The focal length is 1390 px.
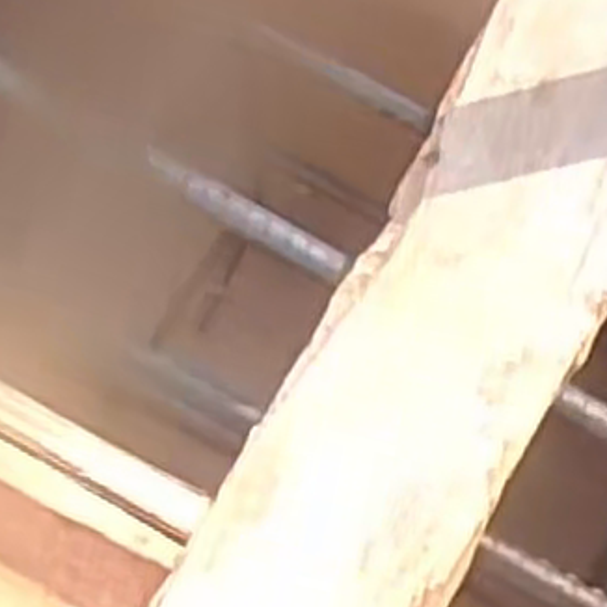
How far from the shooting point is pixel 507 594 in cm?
46.9

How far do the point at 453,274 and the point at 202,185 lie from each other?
0.123 m

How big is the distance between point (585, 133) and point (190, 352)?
0.434 m

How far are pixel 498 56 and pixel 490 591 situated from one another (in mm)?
179

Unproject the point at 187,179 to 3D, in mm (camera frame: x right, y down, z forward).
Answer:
(-42, -44, 501)

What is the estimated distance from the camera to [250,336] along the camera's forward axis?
82.2cm

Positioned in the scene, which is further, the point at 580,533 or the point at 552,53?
the point at 580,533

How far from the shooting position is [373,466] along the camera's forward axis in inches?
15.92

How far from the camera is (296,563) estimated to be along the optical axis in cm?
39.7

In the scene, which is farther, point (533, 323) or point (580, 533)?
point (580, 533)

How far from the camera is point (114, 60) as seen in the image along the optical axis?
63.6 centimetres

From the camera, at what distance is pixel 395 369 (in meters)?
0.409

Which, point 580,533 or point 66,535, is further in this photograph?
point 580,533

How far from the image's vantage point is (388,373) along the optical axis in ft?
1.343

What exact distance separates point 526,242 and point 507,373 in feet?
0.133

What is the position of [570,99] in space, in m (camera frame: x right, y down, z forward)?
(0.082, -0.063, 0.423)

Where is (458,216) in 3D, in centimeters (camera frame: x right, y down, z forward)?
(4.7, -2.6, 41.6)

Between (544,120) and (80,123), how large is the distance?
0.286 metres

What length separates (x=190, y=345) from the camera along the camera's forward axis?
0.818 metres

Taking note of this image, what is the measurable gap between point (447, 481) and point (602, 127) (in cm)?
11.8

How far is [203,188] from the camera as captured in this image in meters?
0.498
